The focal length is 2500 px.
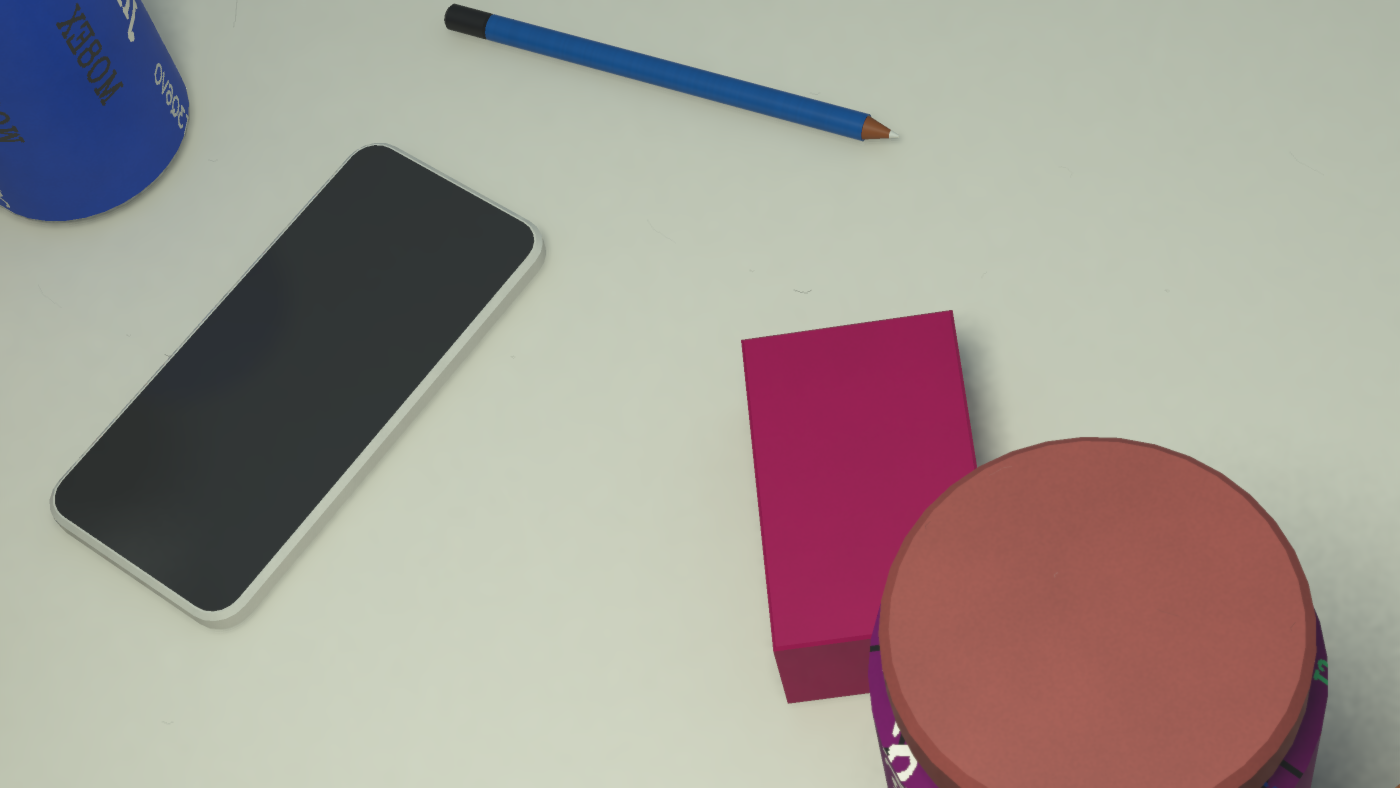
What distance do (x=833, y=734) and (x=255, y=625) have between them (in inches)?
6.08

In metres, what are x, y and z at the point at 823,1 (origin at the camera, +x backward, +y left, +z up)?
(-0.725, -0.036, 0.114)

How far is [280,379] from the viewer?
0.676 meters

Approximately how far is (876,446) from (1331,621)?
0.388 ft

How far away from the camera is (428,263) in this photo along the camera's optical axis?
2.258 feet

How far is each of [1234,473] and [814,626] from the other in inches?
4.75

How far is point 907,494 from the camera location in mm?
604

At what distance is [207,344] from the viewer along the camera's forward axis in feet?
2.247

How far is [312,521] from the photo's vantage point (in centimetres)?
65.4

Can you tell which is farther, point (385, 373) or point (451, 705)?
point (385, 373)

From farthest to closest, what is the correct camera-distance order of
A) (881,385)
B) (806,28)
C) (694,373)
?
(806,28) → (694,373) → (881,385)

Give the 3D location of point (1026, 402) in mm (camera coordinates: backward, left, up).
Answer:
(-650, -85, -2)

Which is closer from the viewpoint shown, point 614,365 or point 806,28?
point 614,365

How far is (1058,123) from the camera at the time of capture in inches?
27.25

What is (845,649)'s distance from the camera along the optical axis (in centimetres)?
59.1

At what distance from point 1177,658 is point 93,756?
310mm

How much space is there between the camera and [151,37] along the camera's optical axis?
70.3 cm
